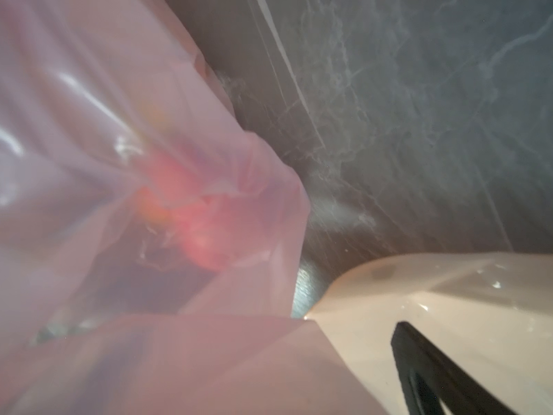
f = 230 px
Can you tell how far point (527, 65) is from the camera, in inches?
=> 4.0 in
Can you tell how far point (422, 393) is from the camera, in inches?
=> 3.2 in
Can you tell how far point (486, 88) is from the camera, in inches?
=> 4.3 in
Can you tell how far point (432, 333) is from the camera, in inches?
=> 5.3 in
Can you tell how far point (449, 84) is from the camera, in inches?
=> 4.5 in
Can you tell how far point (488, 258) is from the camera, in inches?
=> 4.8 in
